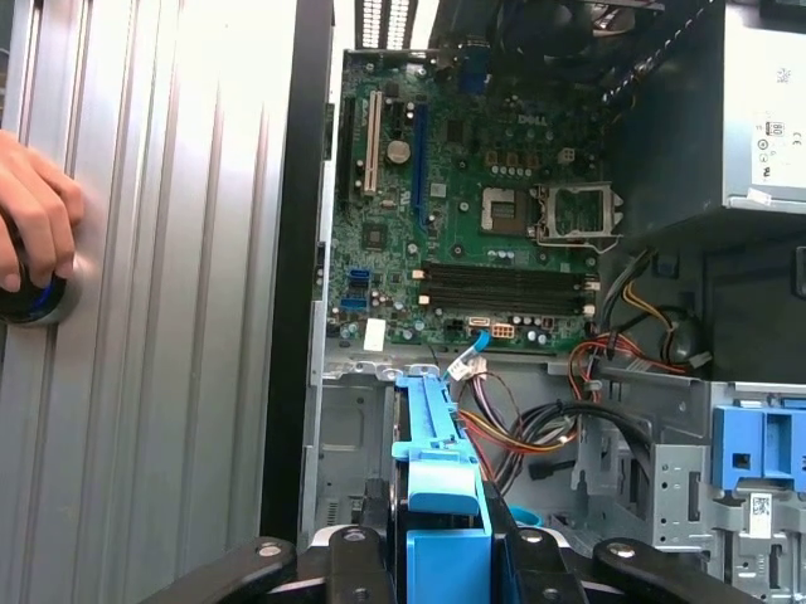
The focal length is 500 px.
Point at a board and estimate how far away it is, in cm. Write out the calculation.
Pixel: (416, 258)
Endpoints: (459, 344), (477, 83)
Apparent span = sqrt((477 - 459)^2 + (344 - 83)^2) = 262 px
Actual span ≈ 22.6 cm
Depth = focal length * actual span / apparent span = 500 * 22.6 / 262 = 43.1 cm
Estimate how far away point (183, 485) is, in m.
0.416
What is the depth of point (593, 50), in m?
0.357
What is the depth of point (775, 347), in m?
0.363
